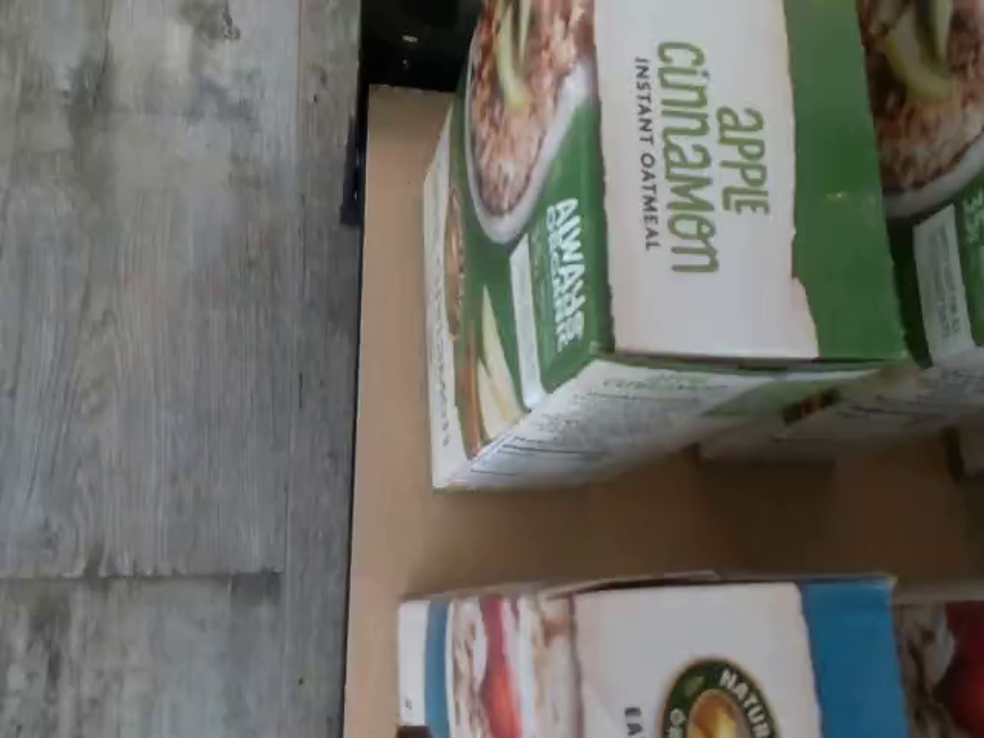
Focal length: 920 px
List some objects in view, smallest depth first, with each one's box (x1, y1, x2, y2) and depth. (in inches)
1. blue and white box: [398, 578, 907, 738]; 6.2 in
2. green oatmeal box: [423, 0, 907, 489]; 6.9 in
3. green oatmeal box: [701, 0, 984, 460]; 9.8 in

